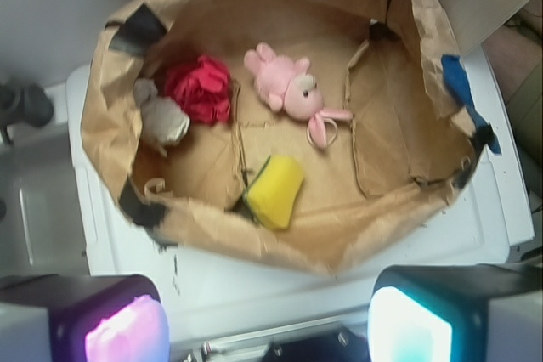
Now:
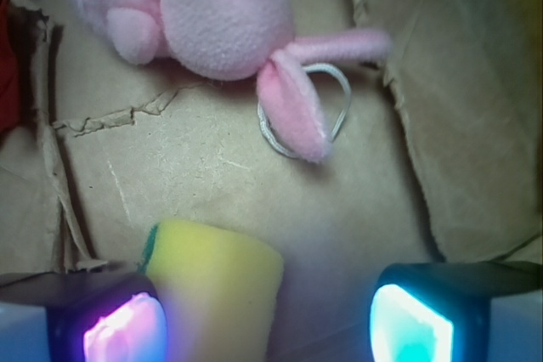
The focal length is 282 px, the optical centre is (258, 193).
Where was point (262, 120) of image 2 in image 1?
[308, 133]
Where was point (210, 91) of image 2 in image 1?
[291, 120]
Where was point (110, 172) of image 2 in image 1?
[254, 142]
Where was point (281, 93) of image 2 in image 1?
[315, 126]
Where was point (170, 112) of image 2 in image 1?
[277, 125]
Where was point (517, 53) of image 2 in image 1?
[411, 120]
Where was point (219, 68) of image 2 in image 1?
[298, 116]
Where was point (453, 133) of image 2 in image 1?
[374, 147]
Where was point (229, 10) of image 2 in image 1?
[304, 102]
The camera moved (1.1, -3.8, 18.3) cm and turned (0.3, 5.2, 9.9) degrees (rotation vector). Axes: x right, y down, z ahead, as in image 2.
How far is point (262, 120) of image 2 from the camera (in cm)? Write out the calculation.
Same point in image 1: (308, 133)
Lens distortion: small
Corrected for the turn = (308, 133) rotated by (-0.3, -5.2, -9.9) degrees = (271, 130)
Disparity in y = 130 - 120 = 10 px
Pixels from centre = 130 - 193 = -63 px
Depth = (focal length * move down - pixels from centre * move ahead) / disparity = (282 * (-3.8) - (-63) * 18.3) / 10 = (-1071.6 - (-1152.9)) / 10 = 81.3 / 10 = 8.1 cm
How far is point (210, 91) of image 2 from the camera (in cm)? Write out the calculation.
Same point in image 1: (291, 120)
Lens distortion: small
Corrected for the turn = (291, 120) rotated by (-0.3, -5.2, -9.9) degrees = (253, 120)
Disparity in x = 253 - 210 = 43 px
Pixels from centre = 253 - 258 = -5 px
Depth = (focal length * move right - pixels from centre * move ahead) / disparity = (282 * 1.1 - (-5) * 18.3) / 43 = (310.2 - (-91.5)) / 43 = 401.7 / 43 = 9.3 cm
